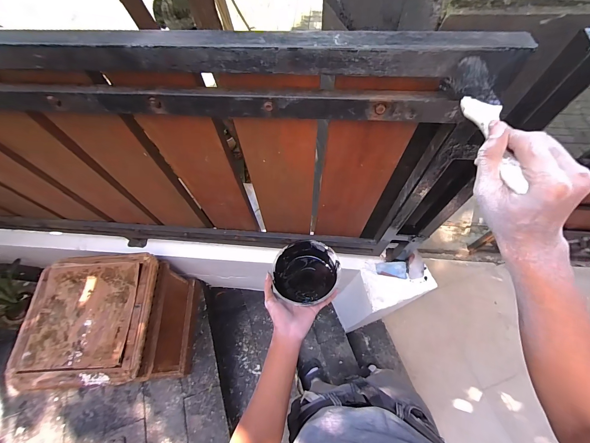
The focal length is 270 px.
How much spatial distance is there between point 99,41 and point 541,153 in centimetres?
49.3

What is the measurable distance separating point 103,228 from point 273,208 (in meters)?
0.64

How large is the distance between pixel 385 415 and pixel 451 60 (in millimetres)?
536

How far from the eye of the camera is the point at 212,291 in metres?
1.42

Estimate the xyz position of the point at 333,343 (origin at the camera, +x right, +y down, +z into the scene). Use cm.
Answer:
(20.9, 66.4, 147.8)

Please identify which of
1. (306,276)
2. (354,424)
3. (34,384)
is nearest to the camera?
(354,424)

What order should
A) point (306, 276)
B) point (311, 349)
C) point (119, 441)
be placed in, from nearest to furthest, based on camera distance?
1. point (306, 276)
2. point (119, 441)
3. point (311, 349)

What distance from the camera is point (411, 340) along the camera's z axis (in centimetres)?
179.4

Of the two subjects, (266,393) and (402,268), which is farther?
(402,268)

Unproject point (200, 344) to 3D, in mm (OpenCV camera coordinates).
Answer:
(-420, 549, 1207)

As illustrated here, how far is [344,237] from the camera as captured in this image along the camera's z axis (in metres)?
0.85

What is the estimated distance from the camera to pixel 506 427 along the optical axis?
1.56 meters

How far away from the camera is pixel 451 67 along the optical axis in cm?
32.1

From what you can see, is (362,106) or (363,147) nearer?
(362,106)

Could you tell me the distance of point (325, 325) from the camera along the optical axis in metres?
1.52

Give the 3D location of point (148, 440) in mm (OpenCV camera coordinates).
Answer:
(-581, 868, 1073)

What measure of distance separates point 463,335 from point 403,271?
1.19 m

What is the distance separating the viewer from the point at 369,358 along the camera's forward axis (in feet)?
5.31

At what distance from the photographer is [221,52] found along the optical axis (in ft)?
1.07

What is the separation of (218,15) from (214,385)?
2257 mm

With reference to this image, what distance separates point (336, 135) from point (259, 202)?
12.47 inches

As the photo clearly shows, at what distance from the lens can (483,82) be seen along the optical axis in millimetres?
305

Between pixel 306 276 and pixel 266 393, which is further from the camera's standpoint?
pixel 306 276
